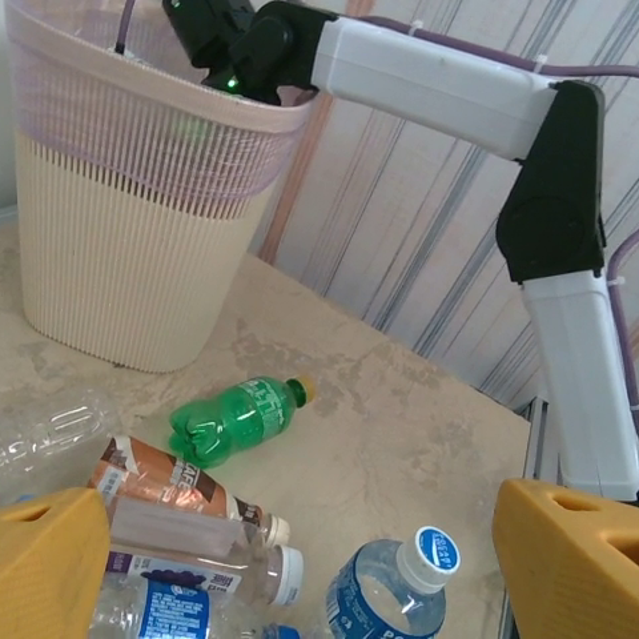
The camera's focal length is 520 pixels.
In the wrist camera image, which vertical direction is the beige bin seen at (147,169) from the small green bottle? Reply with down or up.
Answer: up
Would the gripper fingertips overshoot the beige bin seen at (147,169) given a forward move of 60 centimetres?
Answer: Yes.
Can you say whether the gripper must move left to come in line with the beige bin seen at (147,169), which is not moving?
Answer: Yes.
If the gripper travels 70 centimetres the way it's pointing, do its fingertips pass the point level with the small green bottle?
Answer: Yes.
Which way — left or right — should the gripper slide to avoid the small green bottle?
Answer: right
